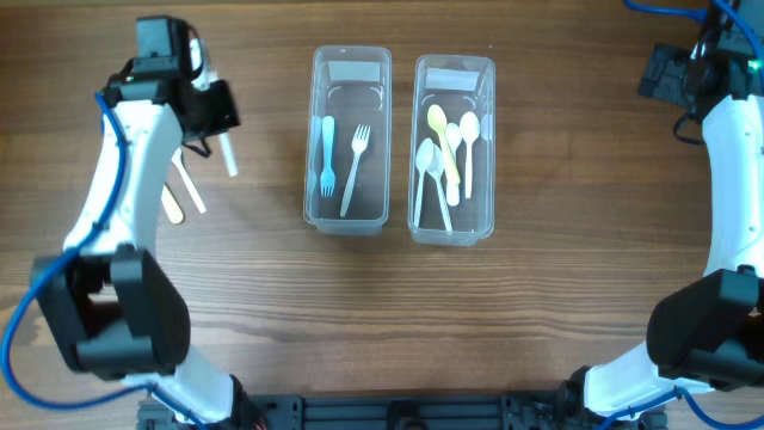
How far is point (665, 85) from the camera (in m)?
0.693
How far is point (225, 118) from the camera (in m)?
0.745
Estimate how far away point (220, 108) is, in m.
0.744
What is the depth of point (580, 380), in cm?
70.3
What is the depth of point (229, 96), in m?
0.742
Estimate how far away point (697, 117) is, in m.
0.545
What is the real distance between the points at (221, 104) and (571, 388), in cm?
59.9
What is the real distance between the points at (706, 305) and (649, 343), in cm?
9.4
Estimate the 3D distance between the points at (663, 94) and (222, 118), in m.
0.579
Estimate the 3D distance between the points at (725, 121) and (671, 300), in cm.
17.3
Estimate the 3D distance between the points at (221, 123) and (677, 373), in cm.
61.0
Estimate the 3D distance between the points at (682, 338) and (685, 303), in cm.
3.0
